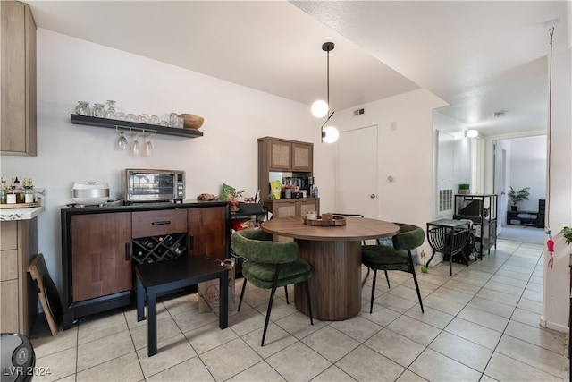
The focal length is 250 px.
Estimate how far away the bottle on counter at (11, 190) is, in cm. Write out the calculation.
Opposite edges: (12, 180), (12, 204)
Actual span ≈ 18.2 cm
Apparent span = 204 − 180 = 24 px
Distance from the camera = focal length × actual span / apparent span = 250 × 18.2 / 24 = 189.6 cm
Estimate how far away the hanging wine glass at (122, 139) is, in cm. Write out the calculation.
Opposite edges: (122, 131), (122, 150)
Actual span ≈ 20.1 cm
Apparent span = 150 − 131 = 19 px
Distance from the camera = focal length × actual span / apparent span = 250 × 20.1 / 19 = 264.5 cm
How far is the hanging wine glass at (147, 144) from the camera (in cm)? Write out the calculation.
Opposite edges: (147, 133), (147, 156)
Actual span ≈ 26.1 cm
Apparent span = 156 − 133 = 23 px
Distance from the camera = focal length × actual span / apparent span = 250 × 26.1 / 23 = 283.7 cm
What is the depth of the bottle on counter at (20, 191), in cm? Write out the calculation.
Opposite edges: (16, 176), (20, 203)
Actual span ≈ 21.5 cm
Apparent span = √((20 − 16)² + (203 − 176)²) = 27 px
Distance from the camera = focal length × actual span / apparent span = 250 × 21.5 / 27 = 199.1 cm
